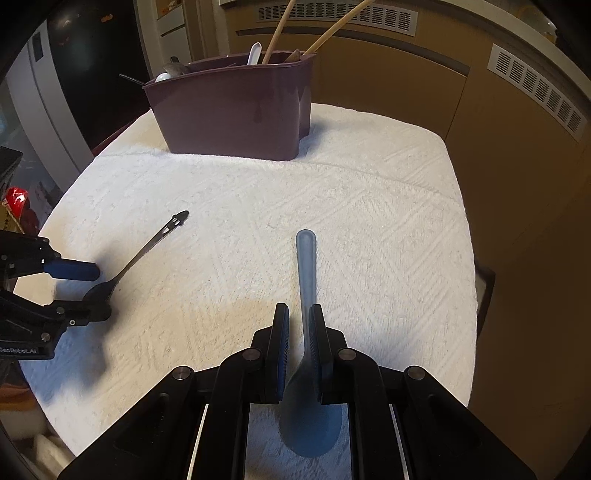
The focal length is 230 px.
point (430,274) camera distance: 15.5 cm
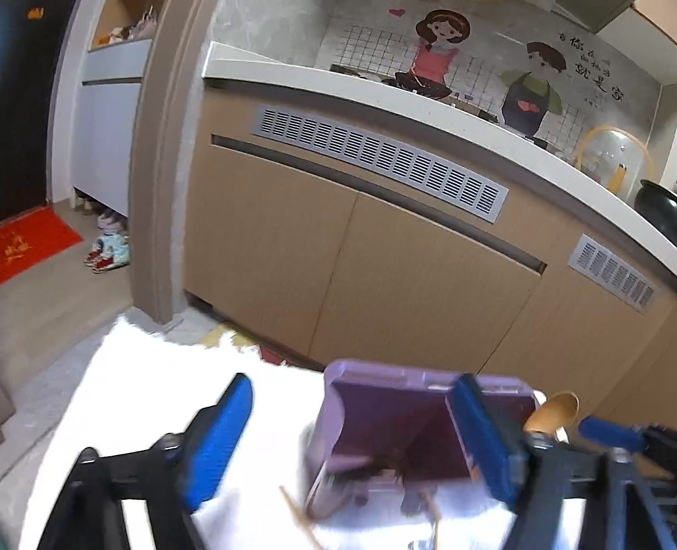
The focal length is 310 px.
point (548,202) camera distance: 52.3 cm
